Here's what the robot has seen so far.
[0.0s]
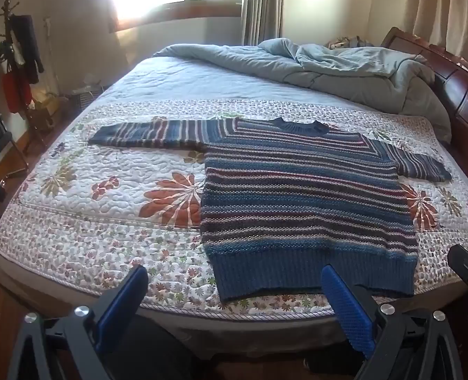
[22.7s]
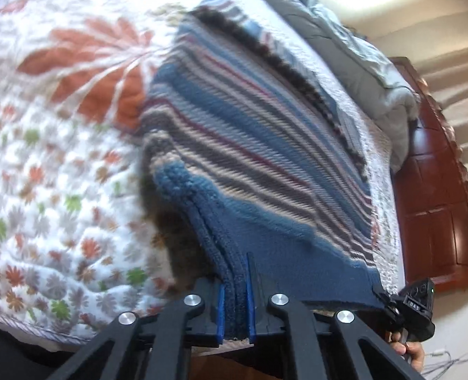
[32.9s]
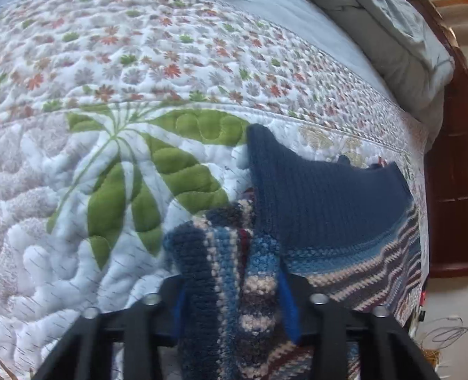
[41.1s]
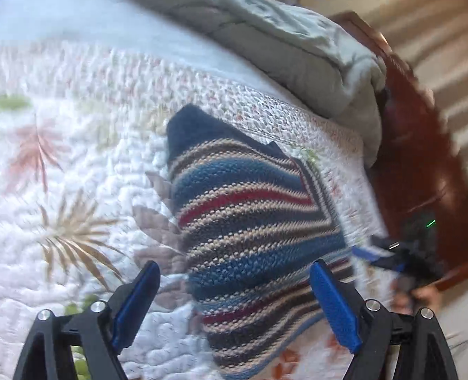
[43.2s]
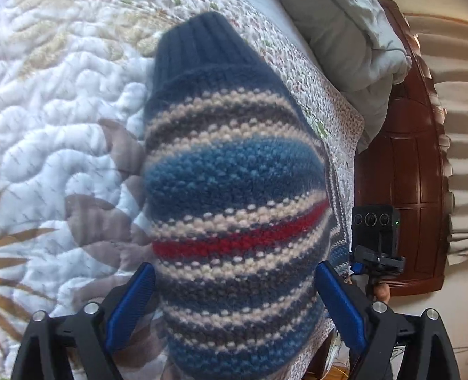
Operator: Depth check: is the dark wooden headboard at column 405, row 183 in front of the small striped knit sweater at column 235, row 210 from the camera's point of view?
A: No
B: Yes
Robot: A
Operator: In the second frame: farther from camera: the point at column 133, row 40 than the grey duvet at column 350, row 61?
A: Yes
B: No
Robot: B
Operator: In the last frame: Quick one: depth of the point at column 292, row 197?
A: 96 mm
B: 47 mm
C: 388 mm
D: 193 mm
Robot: A
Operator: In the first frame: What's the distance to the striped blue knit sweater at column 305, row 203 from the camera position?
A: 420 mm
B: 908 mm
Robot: A
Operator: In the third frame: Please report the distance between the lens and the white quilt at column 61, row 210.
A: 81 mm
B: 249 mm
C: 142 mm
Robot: A
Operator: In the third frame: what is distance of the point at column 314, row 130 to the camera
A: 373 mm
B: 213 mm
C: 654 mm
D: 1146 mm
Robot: B
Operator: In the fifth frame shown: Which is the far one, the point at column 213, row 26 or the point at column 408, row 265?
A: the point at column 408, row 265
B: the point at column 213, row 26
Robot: A
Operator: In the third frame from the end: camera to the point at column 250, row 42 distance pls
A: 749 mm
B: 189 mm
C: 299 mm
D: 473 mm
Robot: B
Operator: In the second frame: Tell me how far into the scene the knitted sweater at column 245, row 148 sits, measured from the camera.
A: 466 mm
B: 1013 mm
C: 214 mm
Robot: C
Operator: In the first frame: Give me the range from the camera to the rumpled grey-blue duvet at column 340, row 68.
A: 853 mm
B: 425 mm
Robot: A
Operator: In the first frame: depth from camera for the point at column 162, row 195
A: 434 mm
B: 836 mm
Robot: A
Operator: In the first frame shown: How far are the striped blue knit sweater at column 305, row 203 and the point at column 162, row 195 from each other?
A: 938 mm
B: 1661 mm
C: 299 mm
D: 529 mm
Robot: C
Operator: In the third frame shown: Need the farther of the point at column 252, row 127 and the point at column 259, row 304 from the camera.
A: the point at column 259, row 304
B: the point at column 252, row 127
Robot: B
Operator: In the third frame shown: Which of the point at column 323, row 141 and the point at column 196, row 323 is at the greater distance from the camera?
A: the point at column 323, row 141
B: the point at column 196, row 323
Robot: A
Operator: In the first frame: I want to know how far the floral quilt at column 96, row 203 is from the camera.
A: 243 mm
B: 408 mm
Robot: B
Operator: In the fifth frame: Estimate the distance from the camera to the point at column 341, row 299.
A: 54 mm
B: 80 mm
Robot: B
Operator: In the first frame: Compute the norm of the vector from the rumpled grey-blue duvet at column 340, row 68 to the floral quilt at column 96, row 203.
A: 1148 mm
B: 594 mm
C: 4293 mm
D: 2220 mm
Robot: A
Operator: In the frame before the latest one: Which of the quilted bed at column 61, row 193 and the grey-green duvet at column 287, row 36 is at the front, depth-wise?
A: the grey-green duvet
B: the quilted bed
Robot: B
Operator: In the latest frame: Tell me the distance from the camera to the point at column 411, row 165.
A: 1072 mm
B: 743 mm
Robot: B
